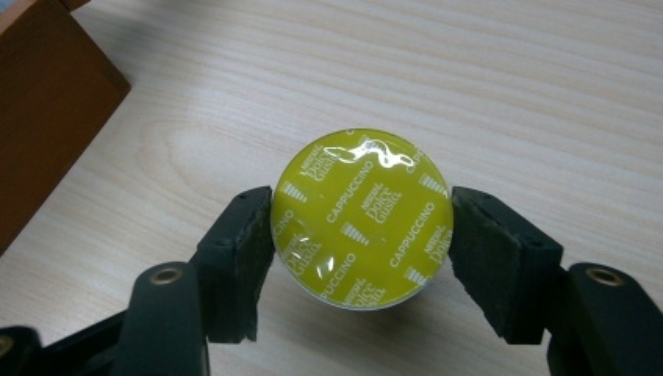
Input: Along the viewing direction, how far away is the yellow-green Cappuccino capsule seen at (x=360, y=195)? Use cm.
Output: 8.6 centimeters
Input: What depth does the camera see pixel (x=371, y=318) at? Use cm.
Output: 12.0 centimeters
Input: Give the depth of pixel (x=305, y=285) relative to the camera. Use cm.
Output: 8.4 centimeters
